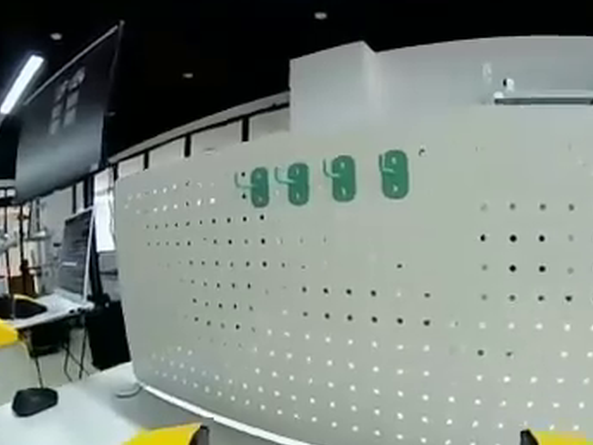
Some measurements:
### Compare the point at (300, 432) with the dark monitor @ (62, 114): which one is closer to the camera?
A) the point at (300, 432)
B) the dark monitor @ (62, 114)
A

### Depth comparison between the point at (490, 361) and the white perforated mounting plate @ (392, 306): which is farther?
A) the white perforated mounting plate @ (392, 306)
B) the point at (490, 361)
A

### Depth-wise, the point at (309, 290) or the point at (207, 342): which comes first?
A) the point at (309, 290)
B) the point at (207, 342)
A

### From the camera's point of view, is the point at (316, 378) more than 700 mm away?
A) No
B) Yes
A

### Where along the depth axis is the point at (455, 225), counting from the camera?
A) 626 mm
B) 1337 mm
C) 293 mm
C

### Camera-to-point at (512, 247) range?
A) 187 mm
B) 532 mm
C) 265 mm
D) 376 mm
C

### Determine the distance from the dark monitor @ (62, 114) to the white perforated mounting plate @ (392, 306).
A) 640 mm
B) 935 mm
B

